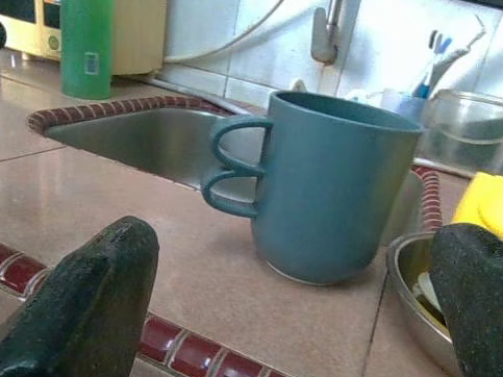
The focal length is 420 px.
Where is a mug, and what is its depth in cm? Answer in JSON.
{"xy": [331, 170], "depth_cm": 20.3}
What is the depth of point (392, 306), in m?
0.238
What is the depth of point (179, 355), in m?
0.181
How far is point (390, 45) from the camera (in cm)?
62.8
